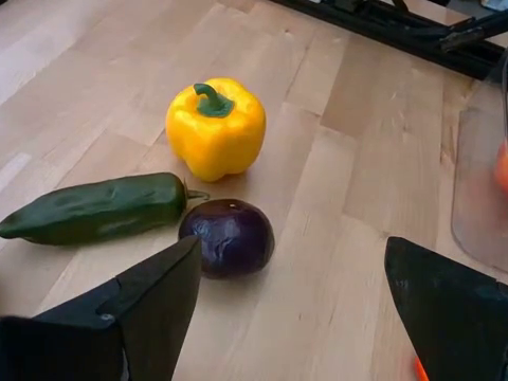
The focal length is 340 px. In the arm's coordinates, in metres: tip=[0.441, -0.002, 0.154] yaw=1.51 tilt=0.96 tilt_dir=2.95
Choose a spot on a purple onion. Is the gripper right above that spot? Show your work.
Purple onion: pixel (229, 237)
Where the gripper would land: (236, 349)
Gap right in the image ≈ -0.015 m
Gap up in the image ≈ 0.058 m
Image right, in the arm's axes = (cos(yaw), sin(yaw)) = (cos(1.51), sin(1.51)) = (0.061, 0.998)
Image up, in the arm's axes = (-sin(yaw), cos(yaw)) = (-0.998, 0.061)
Move = gap right * image right + gap up * image up = -0.015 * (0.061, 0.998) + 0.058 * (-0.998, 0.061) = (-0.059, -0.011) m
New position = tip + move = (0.441, -0.002) + (-0.059, -0.011) = (0.382, -0.013) m
Distance to move = sqrt((-0.059)^2 + (-0.011)^2) = 0.060 m
Lined up (within 0.02 m)? 0.060 >= 0.02, so no
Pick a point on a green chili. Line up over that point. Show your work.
Green chili: pixel (95, 207)
Where the gripper would land: (236, 349)
Gap right in the image ≈ -0.109 m
Gap up in the image ≈ 0.084 m
Image right, in the arm's axes = (cos(yaw), sin(yaw)) = (cos(1.51), sin(1.51)) = (0.061, 0.998)
Image up, in the arm's axes = (-sin(yaw), cos(yaw)) = (-0.998, 0.061)
Move = gap right * image right + gap up * image up = -0.109 * (0.061, 0.998) + 0.084 * (-0.998, 0.061) = (-0.090, -0.104) m
New position = tip + move = (0.441, -0.002) + (-0.090, -0.104) = (0.351, -0.106) m
Distance to move = sqrt((-0.090)^2 + (-0.104)^2) = 0.138 m
Already lined up (within 0.02 m)? 0.138 >= 0.02, so no
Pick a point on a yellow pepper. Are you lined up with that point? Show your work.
Yellow pepper: pixel (216, 126)
Where the gripper would land: (236, 349)
Gap right in the image ≈ -0.030 m
Gap up in the image ≈ 0.136 m
Image right, in the arm's axes = (cos(yaw), sin(yaw)) = (cos(1.51), sin(1.51)) = (0.061, 0.998)
Image up, in the arm's axes = (-sin(yaw), cos(yaw)) = (-0.998, 0.061)
Move = gap right * image right + gap up * image up = -0.030 * (0.061, 0.998) + 0.136 * (-0.998, 0.061) = (-0.138, -0.022) m
New position = tip + move = (0.441, -0.002) + (-0.138, -0.022) = (0.303, -0.024) m
Distance to move = sqrt((-0.138)^2 + (-0.022)^2) = 0.140 m
Lined up (within 0.02 m)? 0.140 >= 0.02, so no
